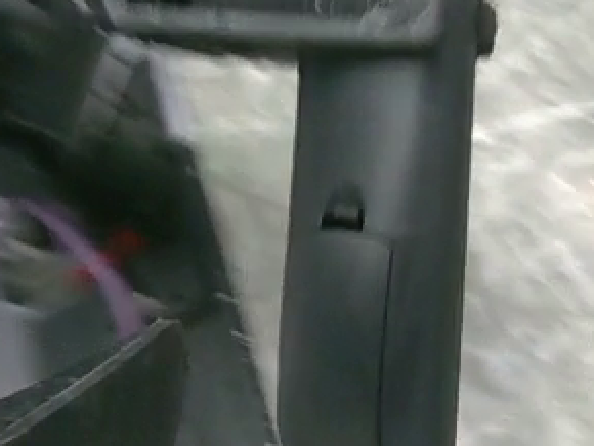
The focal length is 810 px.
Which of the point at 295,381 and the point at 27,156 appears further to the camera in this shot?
the point at 27,156

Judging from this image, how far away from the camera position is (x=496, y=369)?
0.371 m

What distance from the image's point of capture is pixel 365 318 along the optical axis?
0.182 meters

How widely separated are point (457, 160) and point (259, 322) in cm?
26.9

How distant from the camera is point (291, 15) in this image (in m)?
0.191

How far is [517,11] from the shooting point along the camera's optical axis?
0.455m

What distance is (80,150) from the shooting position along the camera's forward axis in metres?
0.406

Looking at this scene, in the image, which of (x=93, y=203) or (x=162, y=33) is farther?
(x=93, y=203)

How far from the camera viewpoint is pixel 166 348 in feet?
0.476

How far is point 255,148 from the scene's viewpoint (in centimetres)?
49.0

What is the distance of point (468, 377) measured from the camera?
14.79 inches

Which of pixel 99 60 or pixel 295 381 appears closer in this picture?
pixel 295 381

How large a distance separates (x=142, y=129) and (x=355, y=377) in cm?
33.7

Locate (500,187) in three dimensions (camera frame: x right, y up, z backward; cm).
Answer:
(10.6, 1.9, -41.1)

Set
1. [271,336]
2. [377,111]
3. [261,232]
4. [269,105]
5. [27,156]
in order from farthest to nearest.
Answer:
[269,105] → [261,232] → [271,336] → [27,156] → [377,111]

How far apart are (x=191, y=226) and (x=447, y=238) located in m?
0.307

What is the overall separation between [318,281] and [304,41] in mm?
56

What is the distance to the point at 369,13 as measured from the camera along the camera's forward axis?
7.06 inches

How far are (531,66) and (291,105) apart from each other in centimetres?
14.5

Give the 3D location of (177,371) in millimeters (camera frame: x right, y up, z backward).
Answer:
(-21, -27, -151)

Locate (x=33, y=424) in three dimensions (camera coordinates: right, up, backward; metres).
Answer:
(-0.031, -0.024, -0.101)

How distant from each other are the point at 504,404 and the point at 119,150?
241mm

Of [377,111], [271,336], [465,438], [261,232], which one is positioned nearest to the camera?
[377,111]
